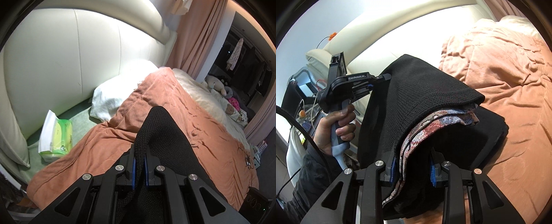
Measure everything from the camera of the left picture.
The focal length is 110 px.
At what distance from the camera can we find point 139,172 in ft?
0.33

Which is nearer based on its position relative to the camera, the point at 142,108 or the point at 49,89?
the point at 49,89

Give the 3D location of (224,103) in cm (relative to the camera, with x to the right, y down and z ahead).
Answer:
(133.4, -23.9, 122.7)

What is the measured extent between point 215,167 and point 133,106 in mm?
522

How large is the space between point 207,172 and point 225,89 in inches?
63.66

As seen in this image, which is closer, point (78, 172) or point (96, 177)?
point (96, 177)

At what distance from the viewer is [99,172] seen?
25.2 cm

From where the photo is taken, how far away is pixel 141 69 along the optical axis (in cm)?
54.6

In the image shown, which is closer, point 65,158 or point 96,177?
point 96,177

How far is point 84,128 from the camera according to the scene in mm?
343

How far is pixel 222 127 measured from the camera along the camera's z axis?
28.93 inches

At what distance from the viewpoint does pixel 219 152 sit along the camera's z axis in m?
0.50

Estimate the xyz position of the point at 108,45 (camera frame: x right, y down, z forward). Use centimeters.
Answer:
(-11.2, -27.5, 31.0)

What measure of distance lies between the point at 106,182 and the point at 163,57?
1328 millimetres

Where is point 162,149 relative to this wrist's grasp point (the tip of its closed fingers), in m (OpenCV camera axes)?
(0.032, 0.005, 0.004)

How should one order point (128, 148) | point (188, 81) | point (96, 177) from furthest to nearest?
point (188, 81) → point (128, 148) → point (96, 177)

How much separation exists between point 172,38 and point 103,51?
1.20 m

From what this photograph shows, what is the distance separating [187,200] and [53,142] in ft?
0.94

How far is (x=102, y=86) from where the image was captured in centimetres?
37.1

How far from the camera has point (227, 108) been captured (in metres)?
1.23

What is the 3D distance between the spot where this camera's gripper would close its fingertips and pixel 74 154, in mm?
201

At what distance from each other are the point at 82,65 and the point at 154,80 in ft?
0.87

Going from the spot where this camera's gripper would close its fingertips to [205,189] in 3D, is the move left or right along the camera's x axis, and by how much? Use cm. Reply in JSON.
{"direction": "right", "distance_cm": 4.5}

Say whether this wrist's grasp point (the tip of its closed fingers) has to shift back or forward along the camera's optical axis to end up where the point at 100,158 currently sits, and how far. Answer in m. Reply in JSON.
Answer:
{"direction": "forward", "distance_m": 0.152}

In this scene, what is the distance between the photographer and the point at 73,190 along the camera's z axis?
0.05 meters

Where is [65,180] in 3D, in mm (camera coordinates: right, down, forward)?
(-179, 150, 184)

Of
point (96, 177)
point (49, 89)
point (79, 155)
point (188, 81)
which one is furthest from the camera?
point (188, 81)
